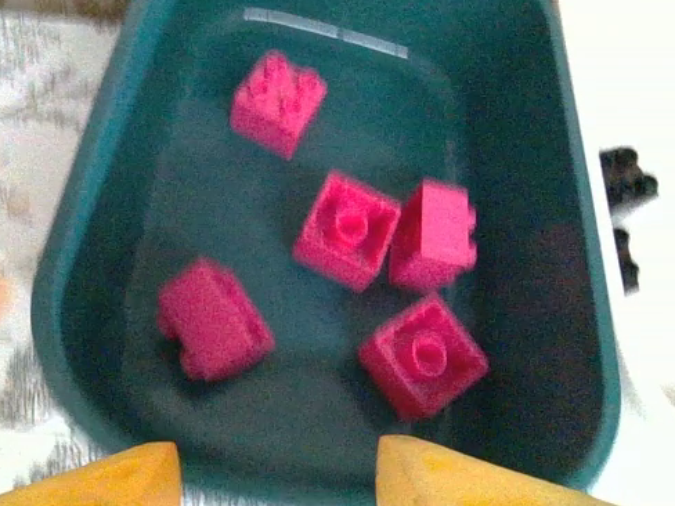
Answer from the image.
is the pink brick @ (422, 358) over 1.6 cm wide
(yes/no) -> yes
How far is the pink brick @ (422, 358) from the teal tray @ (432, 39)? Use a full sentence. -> The distance from the pink brick @ (422, 358) to the teal tray @ (432, 39) is 16.6 cm.
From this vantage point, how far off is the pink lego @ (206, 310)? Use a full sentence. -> The camera is separated from the pink lego @ (206, 310) by 17.4 cm.
